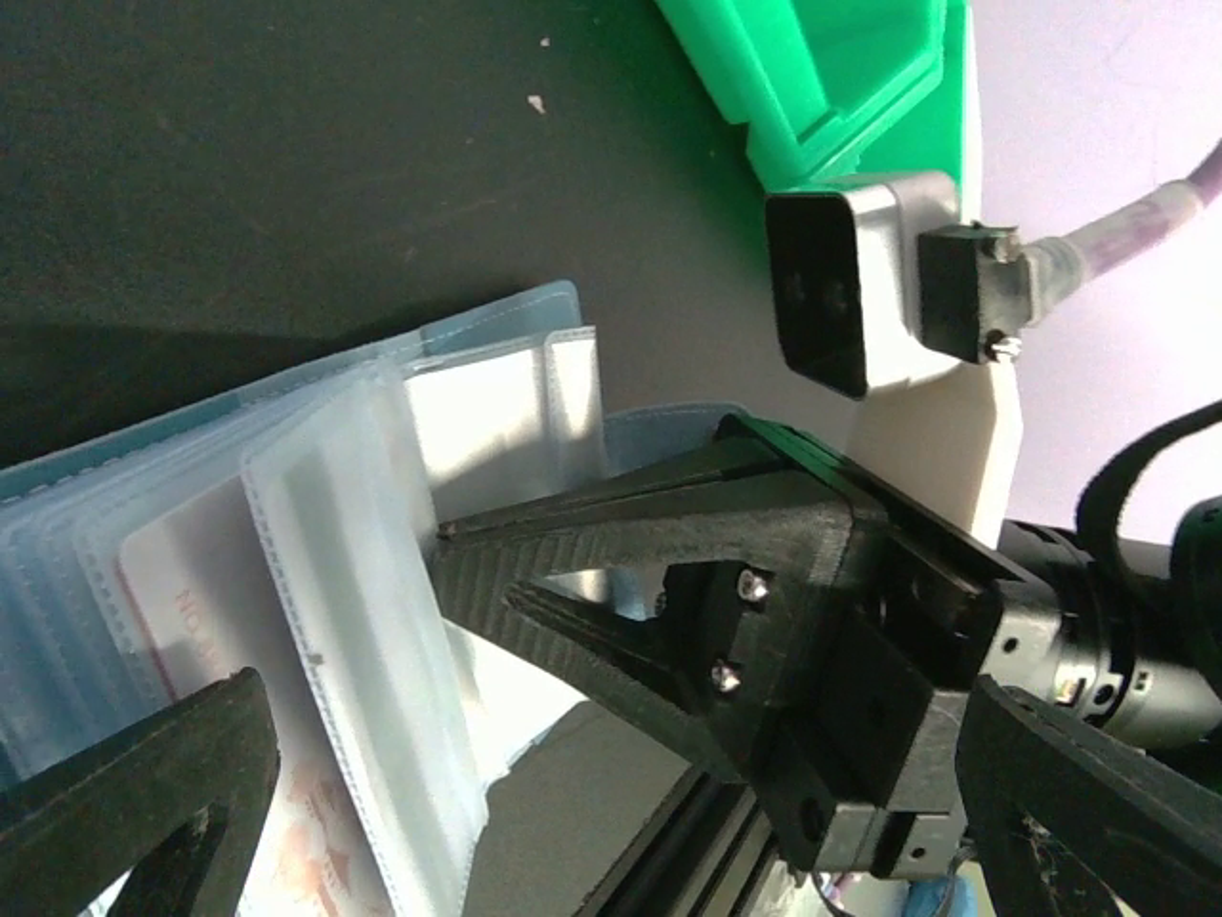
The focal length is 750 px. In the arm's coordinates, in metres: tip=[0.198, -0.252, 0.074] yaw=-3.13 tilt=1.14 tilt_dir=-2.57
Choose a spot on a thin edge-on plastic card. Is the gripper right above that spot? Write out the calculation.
Thin edge-on plastic card: pixel (325, 482)
Going straight down, the gripper lands at: (359, 681)
Error right in the picture ≈ -0.005 m
Error up in the picture ≈ 0.031 m
Picture right, in the arm's axes = (cos(yaw), sin(yaw)) = (cos(-3.13), sin(-3.13)) = (-1.000, -0.012)
Picture up, in the arm's axes = (-sin(yaw), cos(yaw)) = (0.012, -1.000)
Move = error right × picture right + error up × picture up = -0.005 × (-1.000, -0.012) + 0.031 × (0.012, -1.000) = (0.005, -0.031) m
Goal = tip + move = (0.198, -0.252) + (0.005, -0.031) = (0.203, -0.283) m
Distance to move = √(0.005² + (-0.031)²) = 0.031 m
Lined up (within 0.02 m)? 0.031 ≥ 0.02, so no
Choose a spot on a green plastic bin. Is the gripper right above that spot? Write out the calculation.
Green plastic bin: pixel (842, 86)
Going straight down, the gripper lands at: (359, 681)
Error right in the picture ≈ 0.194 m
Error up in the picture ≈ 0.188 m
Picture right, in the arm's axes = (cos(yaw), sin(yaw)) = (cos(-3.13), sin(-3.13)) = (-1.000, -0.012)
Picture up, in the arm's axes = (-sin(yaw), cos(yaw)) = (0.012, -1.000)
Move = error right × picture right + error up × picture up = 0.194 × (-1.000, -0.012) + 0.188 × (0.012, -1.000) = (-0.192, -0.190) m
Goal = tip + move = (0.198, -0.252) + (-0.192, -0.190) = (0.006, -0.442) m
Distance to move = √((-0.192)² + (-0.190)²) = 0.270 m
Lined up (within 0.02 m)? 0.270 ≥ 0.02, so no
